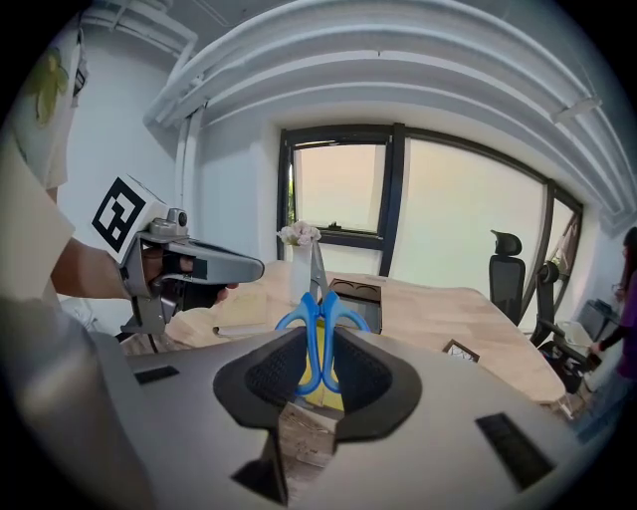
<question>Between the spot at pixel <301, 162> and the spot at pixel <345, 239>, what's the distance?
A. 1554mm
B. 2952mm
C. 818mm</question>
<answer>C. 818mm</answer>
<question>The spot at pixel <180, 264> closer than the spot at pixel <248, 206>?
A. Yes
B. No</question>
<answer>A. Yes</answer>
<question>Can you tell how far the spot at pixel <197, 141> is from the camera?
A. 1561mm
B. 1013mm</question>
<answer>B. 1013mm</answer>
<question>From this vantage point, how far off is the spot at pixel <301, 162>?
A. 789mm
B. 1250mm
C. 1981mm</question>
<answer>B. 1250mm</answer>
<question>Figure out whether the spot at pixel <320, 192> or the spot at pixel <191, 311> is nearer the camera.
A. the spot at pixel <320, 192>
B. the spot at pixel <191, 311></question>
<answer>B. the spot at pixel <191, 311></answer>
